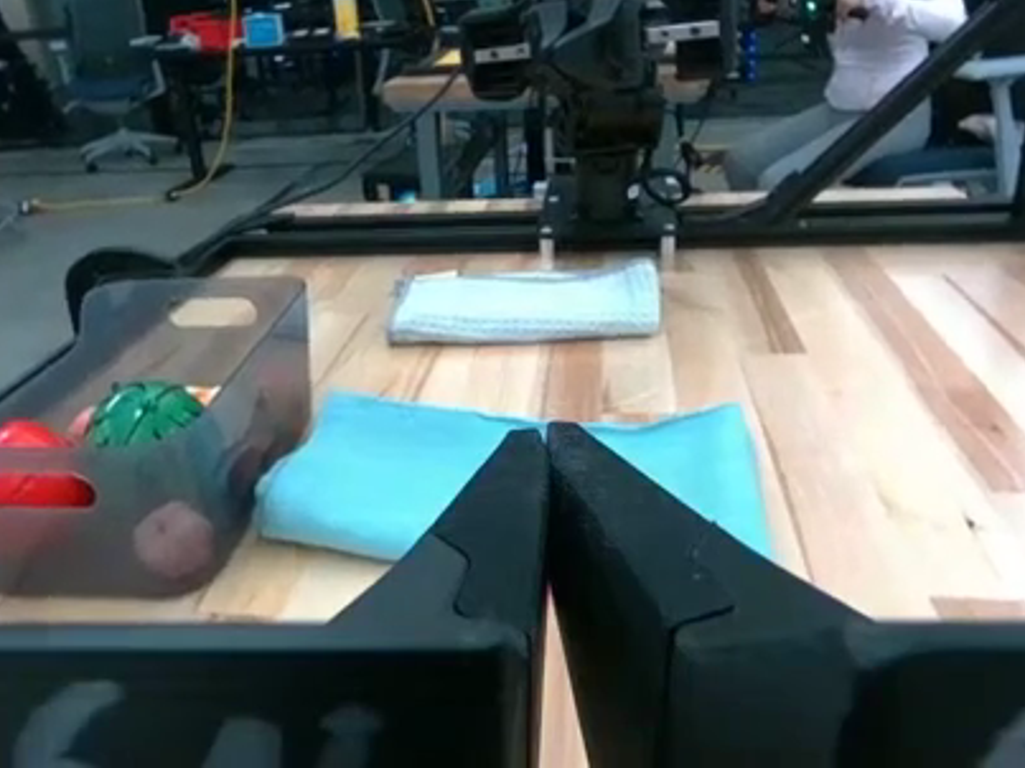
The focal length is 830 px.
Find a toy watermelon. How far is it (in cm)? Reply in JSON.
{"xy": [146, 410], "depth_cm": 38.0}
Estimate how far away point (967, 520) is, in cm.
37.5
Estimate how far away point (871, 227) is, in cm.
71.6
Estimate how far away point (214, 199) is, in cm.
420.3
